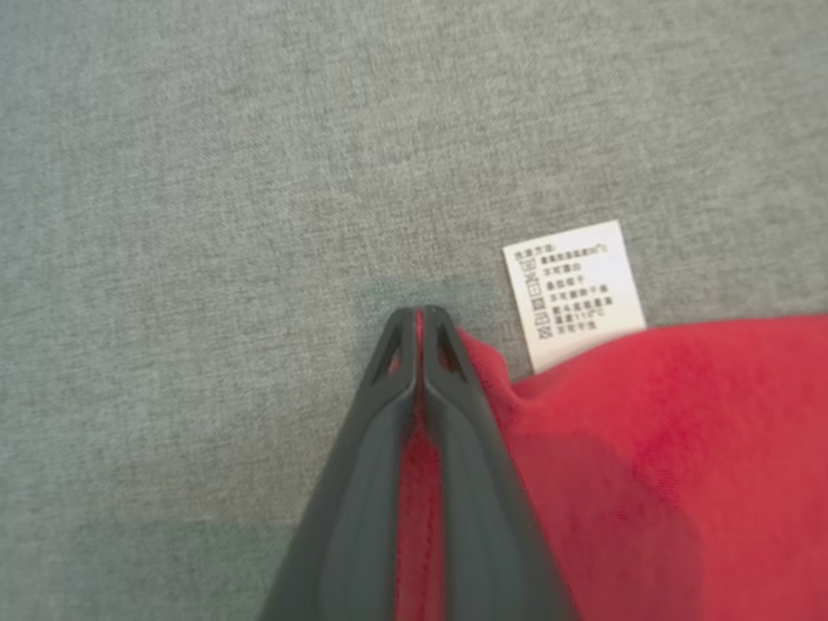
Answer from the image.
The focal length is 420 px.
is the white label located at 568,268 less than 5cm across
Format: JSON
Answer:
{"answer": true}
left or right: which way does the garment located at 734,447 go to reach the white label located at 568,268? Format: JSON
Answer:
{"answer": "left"}
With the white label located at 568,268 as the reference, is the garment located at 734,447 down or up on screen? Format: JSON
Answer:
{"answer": "down"}
